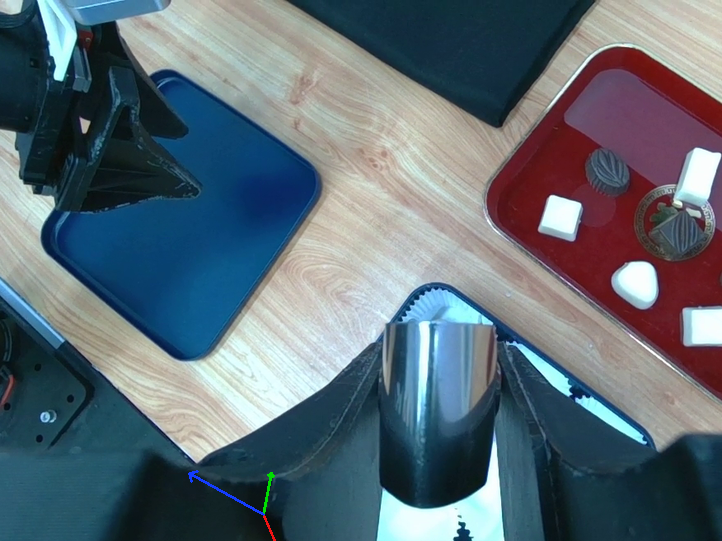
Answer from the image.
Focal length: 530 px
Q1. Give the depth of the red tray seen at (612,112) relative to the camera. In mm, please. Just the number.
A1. 389

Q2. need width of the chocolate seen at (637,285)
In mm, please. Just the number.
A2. 32

